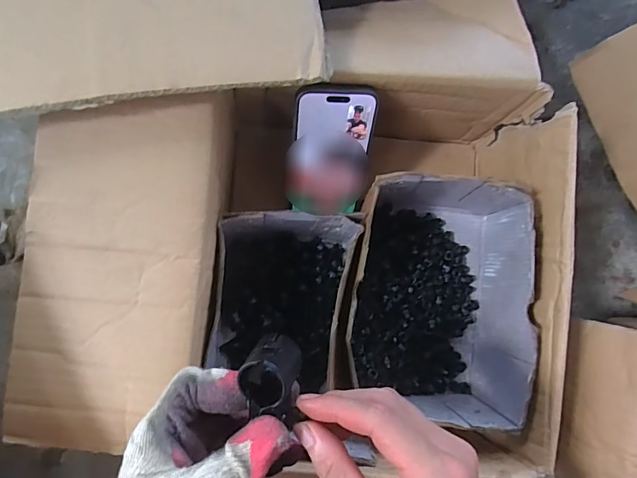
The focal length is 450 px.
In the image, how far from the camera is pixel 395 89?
0.385 m

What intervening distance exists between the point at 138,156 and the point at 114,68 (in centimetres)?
6.3

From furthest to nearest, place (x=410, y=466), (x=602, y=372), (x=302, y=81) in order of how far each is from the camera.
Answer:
(x=602, y=372) → (x=302, y=81) → (x=410, y=466)

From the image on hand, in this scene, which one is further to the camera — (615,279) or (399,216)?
(615,279)

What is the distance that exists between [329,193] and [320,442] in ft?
0.836

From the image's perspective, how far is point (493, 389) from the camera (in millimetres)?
438

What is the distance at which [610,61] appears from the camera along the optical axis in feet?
1.614

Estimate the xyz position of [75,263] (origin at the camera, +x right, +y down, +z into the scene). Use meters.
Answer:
(-0.184, 0.019, 0.328)

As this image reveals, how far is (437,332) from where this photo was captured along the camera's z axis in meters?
0.462

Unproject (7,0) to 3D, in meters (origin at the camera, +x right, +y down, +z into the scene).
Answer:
(-0.234, -0.179, 0.321)

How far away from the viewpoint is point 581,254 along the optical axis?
0.533m

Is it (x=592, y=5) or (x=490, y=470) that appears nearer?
(x=490, y=470)

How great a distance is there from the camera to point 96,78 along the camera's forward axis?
30.9cm

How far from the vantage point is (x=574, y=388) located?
0.426 m

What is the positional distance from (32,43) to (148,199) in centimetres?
13.8

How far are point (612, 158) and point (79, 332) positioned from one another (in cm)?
57.5

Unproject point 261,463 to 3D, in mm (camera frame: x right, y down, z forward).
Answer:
(-31, 121, 239)

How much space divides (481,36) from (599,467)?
389 millimetres

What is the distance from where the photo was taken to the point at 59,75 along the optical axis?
12.18 inches

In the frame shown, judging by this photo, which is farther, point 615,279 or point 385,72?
point 615,279

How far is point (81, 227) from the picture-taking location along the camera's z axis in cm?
32.9

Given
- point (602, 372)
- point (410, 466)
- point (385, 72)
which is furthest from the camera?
point (602, 372)

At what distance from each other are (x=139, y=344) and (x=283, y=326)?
0.168 metres
